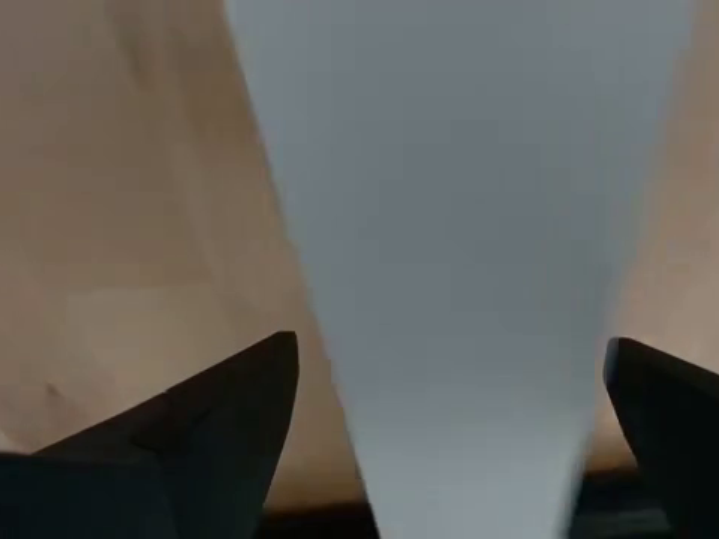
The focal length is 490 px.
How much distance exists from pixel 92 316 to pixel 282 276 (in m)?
0.05

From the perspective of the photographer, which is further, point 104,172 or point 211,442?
point 104,172

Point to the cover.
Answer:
[457, 225]

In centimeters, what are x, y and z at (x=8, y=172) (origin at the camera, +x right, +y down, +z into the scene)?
(-7.4, -2.1, 11.0)

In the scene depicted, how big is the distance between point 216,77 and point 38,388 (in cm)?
10.5

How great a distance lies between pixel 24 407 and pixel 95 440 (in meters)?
0.11

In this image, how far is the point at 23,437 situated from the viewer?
0.16m

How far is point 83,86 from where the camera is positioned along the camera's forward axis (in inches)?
3.92

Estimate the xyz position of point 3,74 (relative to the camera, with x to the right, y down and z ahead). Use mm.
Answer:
(-67, -37, 99)

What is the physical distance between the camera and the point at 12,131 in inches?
4.12

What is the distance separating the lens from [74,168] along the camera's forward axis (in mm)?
109

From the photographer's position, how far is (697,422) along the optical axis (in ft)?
0.24

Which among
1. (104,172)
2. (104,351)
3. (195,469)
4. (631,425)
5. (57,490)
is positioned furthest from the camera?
(104,351)

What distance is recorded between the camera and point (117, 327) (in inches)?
5.28

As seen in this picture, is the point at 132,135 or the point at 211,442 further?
the point at 132,135

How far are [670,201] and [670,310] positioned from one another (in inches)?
1.45

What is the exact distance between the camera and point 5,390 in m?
0.15

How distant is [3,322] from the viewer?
133mm
